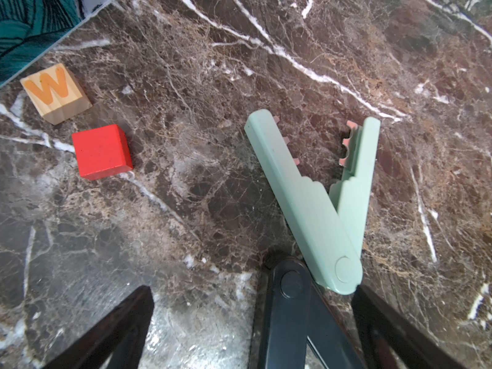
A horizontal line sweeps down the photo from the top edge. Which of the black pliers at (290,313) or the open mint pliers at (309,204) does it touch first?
The open mint pliers.
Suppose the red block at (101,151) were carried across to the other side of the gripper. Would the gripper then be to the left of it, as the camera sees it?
Yes.
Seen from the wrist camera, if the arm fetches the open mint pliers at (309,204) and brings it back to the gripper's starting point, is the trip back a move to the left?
Yes.
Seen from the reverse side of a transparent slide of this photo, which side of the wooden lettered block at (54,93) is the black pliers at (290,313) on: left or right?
Left.
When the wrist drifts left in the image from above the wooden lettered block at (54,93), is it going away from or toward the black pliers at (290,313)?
Away from.
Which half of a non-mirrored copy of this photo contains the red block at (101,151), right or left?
Left.
